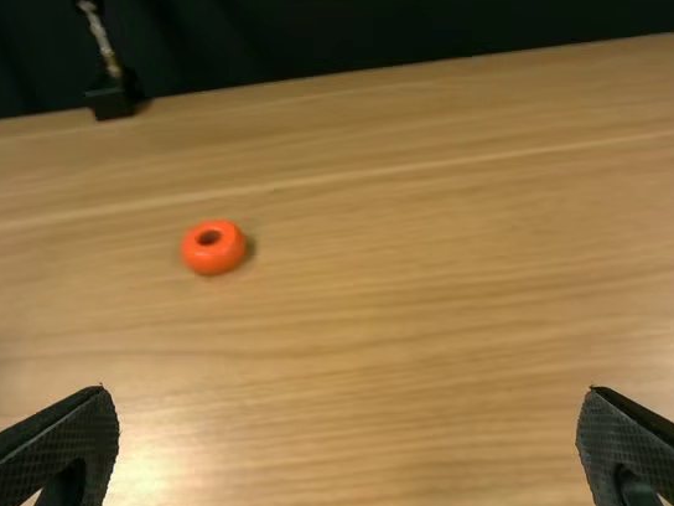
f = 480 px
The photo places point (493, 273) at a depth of 30.3 centimeters.
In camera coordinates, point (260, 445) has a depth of 23.5 centimeters.
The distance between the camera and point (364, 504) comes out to 21.0 centimeters.
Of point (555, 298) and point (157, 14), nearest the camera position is point (555, 298).
